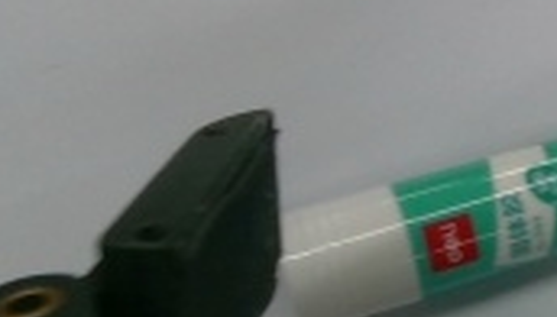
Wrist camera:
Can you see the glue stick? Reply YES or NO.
YES
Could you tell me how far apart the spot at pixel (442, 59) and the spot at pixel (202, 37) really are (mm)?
About 68 millimetres, straight-line.
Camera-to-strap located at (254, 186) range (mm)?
No strap in view, so I can't say.
